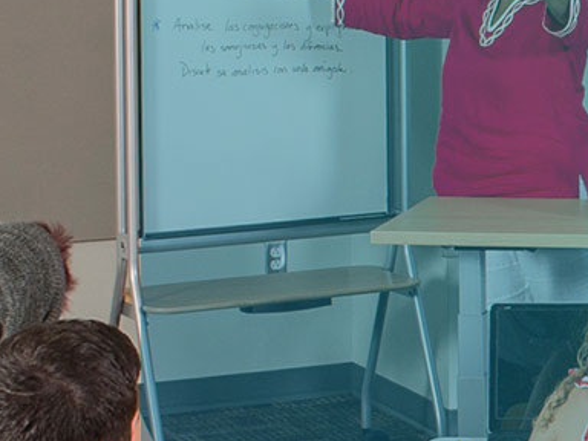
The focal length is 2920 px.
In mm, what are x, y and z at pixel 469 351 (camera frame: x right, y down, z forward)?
(240, 179, 3993)

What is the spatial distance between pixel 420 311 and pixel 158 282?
2.88 m

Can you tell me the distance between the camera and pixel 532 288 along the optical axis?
151 inches

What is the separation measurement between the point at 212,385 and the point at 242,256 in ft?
5.49

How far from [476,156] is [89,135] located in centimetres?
580

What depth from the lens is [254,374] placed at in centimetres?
449

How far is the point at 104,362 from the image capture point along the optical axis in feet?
10.1

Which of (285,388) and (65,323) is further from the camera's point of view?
(285,388)

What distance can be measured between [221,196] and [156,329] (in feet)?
1.65

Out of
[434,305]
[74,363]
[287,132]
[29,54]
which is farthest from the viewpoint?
[29,54]

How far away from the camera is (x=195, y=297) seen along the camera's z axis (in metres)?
5.33

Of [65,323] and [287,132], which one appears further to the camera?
[287,132]

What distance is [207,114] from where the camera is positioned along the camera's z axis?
485 centimetres

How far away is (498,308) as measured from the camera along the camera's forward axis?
389 centimetres

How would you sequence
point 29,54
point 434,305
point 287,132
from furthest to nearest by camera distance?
point 29,54, point 287,132, point 434,305

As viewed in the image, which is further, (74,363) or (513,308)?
(513,308)

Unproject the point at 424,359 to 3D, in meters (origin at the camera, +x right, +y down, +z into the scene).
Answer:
(0.18, 0.19, 4.05)

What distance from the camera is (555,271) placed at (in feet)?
12.4

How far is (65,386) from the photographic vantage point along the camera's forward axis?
300 cm

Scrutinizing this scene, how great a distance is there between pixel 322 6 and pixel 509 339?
51 centimetres

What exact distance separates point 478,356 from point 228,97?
0.68 m

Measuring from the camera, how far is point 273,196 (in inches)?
190

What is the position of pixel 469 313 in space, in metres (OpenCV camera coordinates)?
(0.23, 0.12, 3.86)
